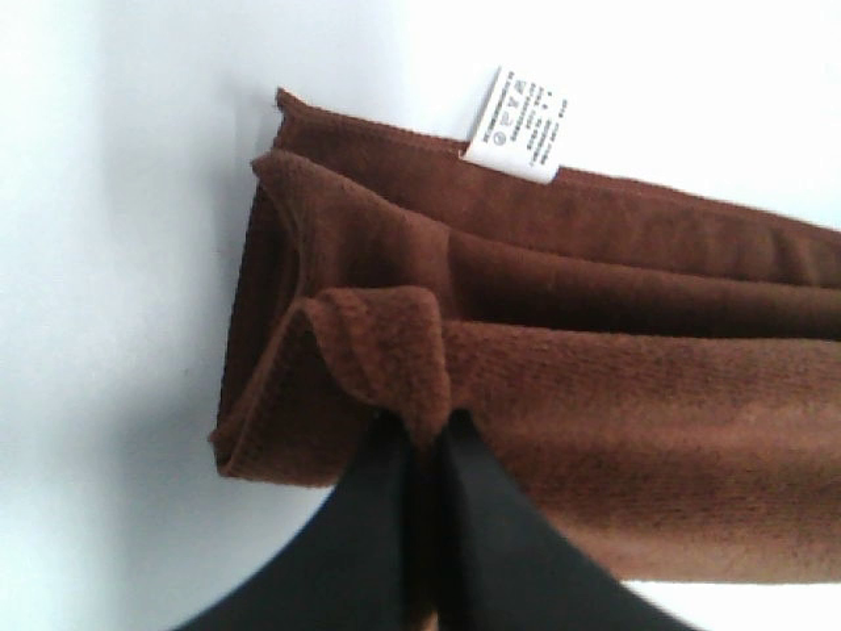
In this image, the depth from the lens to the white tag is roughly 7.6 inches.
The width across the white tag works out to 1.0 inches.
